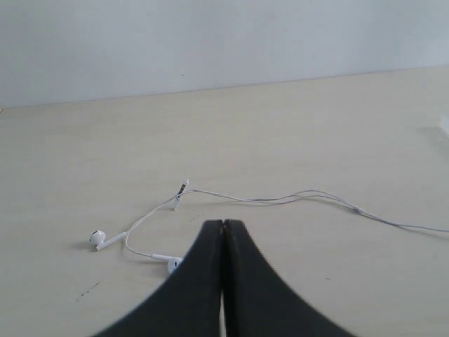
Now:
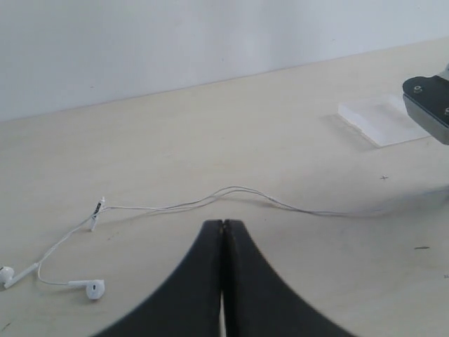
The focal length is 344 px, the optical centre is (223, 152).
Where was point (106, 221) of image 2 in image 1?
[189, 203]
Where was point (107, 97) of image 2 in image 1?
[194, 86]
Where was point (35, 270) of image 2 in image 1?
[123, 238]
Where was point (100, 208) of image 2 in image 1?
[184, 189]
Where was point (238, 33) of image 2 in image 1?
[332, 31]
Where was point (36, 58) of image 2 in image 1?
[137, 43]
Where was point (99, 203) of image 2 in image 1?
[184, 184]
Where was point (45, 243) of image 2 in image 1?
[133, 215]
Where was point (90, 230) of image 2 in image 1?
[173, 209]
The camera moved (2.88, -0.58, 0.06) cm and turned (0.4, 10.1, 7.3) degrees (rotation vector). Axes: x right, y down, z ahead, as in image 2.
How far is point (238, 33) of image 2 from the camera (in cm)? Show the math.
Same point in image 1: (332, 31)
Lens distortion: small
Without the rotation = (332, 31) rotated by (-0.4, -10.1, -7.3) degrees = (253, 29)
Parallax in x = 253 - 238 = 15 px
Pixels from centre = 253 - 223 = 30 px
Depth = (focal length * move right - pixels from centre * move ahead) / parallax = (344 * 2.88 - 30 * 0.06) / 15 = (990.72 - 1.8) / 15 = 988.92 / 15 = 65.9 cm
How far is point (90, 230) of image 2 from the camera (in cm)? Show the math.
Same point in image 1: (173, 209)
Lens distortion: small
Without the rotation = (173, 209) rotated by (-0.4, -10.1, -7.3) degrees = (117, 224)
Parallax in x = 117 - 90 = 27 px
Pixels from centre = 117 - 223 = -106 px
Depth = (focal length * move right - pixels from centre * move ahead) / parallax = (344 * 2.88 - (-106) * 0.06) / 27 = (990.72 - (-6.36)) / 27 = 997.08 / 27 = 36.9 cm
